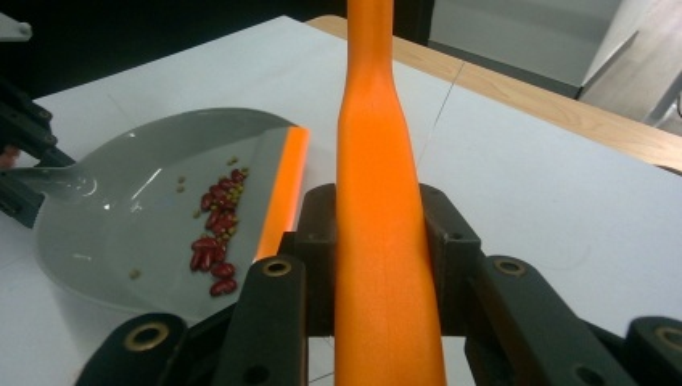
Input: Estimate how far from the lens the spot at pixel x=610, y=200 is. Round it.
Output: 0.27 m
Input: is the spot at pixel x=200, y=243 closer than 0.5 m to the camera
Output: yes
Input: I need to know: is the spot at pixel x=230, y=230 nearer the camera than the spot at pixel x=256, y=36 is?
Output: yes
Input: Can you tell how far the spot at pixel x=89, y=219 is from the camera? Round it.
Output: 0.24 m
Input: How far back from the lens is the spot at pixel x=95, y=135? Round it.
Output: 0.35 m
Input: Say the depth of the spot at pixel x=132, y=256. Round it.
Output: 0.24 m
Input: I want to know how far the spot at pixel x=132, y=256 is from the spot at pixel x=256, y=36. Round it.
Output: 0.39 m
